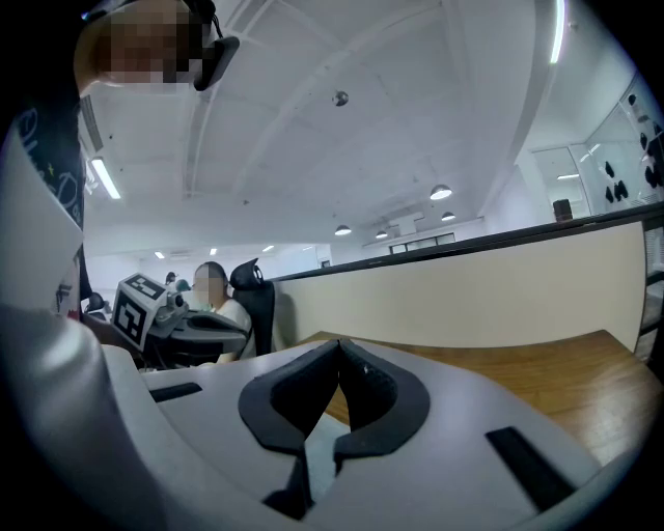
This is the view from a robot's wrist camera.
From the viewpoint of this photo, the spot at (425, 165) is 308.4 centimeters away.
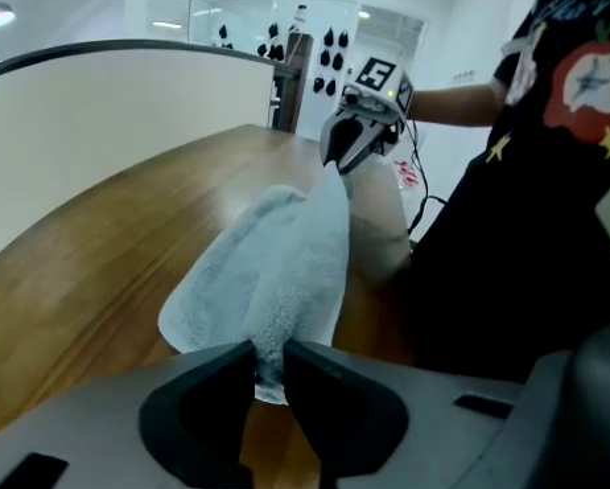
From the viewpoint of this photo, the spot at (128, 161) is 31.4 centimeters away.
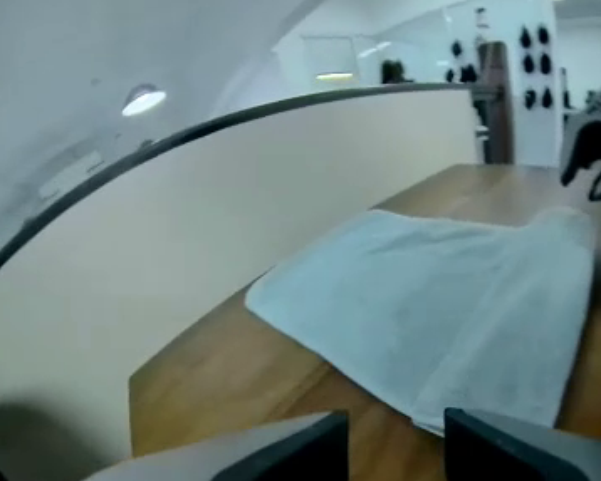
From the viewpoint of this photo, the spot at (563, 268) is 17.2 centimeters away.
